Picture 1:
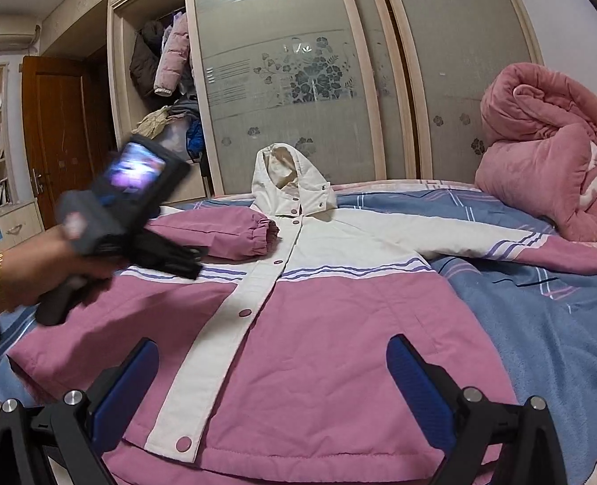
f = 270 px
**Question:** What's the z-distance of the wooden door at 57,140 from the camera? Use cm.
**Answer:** 139.0 centimetres.

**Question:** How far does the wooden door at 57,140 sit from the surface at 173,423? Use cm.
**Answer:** 234.3 centimetres.

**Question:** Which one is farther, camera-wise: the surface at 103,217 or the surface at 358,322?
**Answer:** The surface at 358,322.

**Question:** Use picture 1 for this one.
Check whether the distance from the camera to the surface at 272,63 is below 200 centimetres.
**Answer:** Yes.

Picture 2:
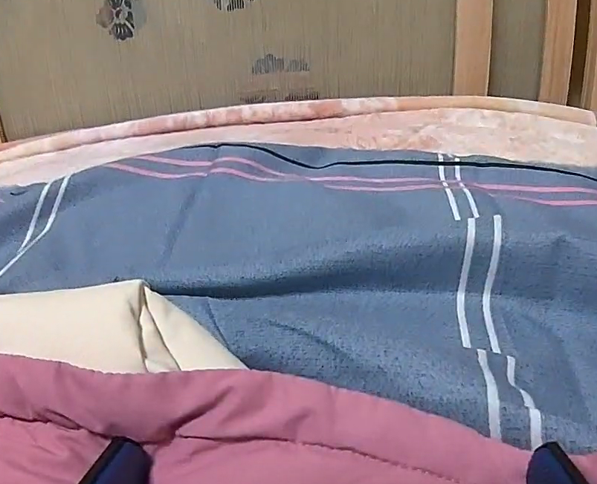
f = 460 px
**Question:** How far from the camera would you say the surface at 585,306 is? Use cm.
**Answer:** 19.6 centimetres.

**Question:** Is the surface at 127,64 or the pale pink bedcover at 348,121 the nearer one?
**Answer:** The pale pink bedcover at 348,121.

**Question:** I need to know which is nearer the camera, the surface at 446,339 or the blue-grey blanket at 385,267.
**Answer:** The surface at 446,339.

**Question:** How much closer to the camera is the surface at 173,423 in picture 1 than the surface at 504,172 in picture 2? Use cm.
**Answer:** 17.3 centimetres.

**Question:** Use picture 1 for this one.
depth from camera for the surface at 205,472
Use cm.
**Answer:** 14.1 centimetres.

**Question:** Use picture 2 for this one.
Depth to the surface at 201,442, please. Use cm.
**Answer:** 12.8 centimetres.

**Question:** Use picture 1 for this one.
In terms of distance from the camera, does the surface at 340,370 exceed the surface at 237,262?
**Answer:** No.

